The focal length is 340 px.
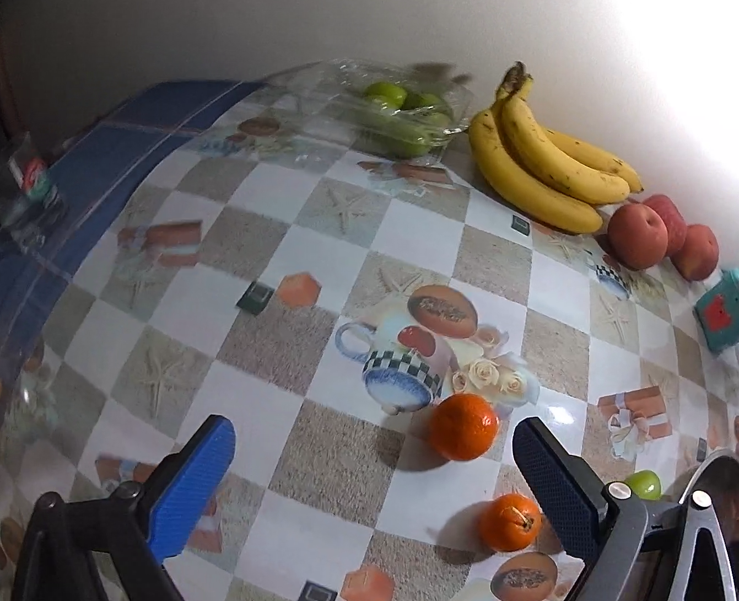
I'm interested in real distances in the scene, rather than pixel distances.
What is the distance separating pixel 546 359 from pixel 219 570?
0.884 ft

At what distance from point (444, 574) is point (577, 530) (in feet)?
0.465

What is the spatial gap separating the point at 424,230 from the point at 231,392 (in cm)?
19.6

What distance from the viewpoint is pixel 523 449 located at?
0.098 m

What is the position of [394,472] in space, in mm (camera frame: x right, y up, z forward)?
(15, -103, 184)

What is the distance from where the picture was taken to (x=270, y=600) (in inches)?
5.20

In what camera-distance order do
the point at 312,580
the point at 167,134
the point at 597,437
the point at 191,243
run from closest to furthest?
the point at 312,580 < the point at 597,437 < the point at 191,243 < the point at 167,134

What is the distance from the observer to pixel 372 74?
1.194ft

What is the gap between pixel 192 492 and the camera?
0.240 ft

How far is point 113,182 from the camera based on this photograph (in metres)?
0.291

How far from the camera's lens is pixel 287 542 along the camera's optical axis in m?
0.154

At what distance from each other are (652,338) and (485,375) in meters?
0.208

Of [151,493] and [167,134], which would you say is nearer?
[151,493]

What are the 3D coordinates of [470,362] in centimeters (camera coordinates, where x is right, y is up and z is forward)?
(7.0, -4.3, 22.5)

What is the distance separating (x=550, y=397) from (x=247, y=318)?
226 mm

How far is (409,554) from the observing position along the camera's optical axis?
15.7 centimetres

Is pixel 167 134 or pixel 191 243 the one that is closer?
pixel 191 243

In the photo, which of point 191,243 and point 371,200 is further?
point 371,200

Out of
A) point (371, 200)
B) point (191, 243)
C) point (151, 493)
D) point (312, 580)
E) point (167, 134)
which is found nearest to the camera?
point (151, 493)

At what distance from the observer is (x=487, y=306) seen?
0.816 feet

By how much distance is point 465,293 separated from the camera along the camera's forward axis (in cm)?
25.2

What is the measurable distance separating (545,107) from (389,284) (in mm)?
319

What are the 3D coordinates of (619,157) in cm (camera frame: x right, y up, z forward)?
(32.8, 19.5, 32.8)
